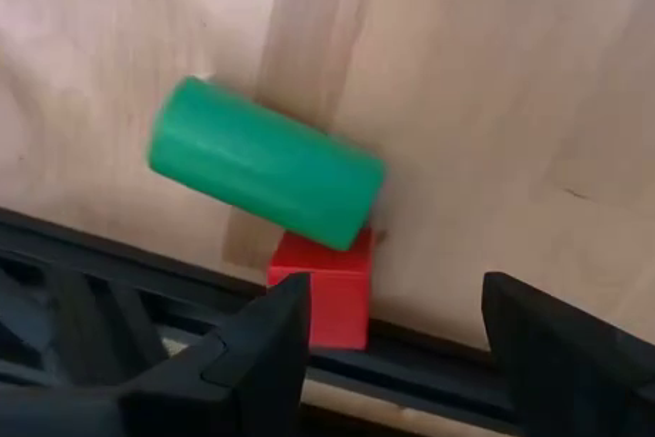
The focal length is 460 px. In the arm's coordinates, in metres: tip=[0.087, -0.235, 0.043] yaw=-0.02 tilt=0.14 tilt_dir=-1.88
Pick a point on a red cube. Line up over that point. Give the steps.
Red cube: at (322, 292)
Where the gripper would land: (386, 204)
Offset right in the picture ≈ -0.019 m
Offset up in the picture ≈ -0.014 m
Picture right, in the arm's axes = (cos(yaw), sin(yaw)) = (cos(-0.02), sin(-0.02)) = (1.000, -0.020)
Picture up, in the arm's axes = (-sin(yaw), cos(yaw)) = (0.020, 1.000)
Move = offset right * picture right + offset up * picture up = -0.019 * (1.000, -0.020) + (-0.014) * (0.020, 1.000) = (-0.019, -0.014) m
Goal = tip + move = (0.087, -0.235) + (-0.019, -0.014) = (0.068, -0.249) m
Distance to move = sqrt((-0.019)^2 + (-0.014)^2) = 0.024 m
Lined up before moving (within 0.02 m)? 0.024 >= 0.02, so no
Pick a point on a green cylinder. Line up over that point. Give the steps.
Green cylinder: at (264, 181)
Where the gripper would land: (386, 204)
Offset right in the picture ≈ -0.033 m
Offset up in the picture ≈ 0.020 m
Picture right, in the arm's axes = (cos(yaw), sin(yaw)) = (cos(-0.02), sin(-0.02)) = (1.000, -0.020)
Picture up, in the arm's axes = (-sin(yaw), cos(yaw)) = (0.020, 1.000)
Move = offset right * picture right + offset up * picture up = -0.033 * (1.000, -0.020) + 0.020 * (0.020, 1.000) = (-0.033, 0.021) m
Goal = tip + move = (0.087, -0.235) + (-0.033, 0.021) = (0.054, -0.214) m
Distance to move = sqrt((-0.033)^2 + 0.021^2) = 0.039 m
Lined up before moving (within 0.02 m)? 0.039 >= 0.02, so no
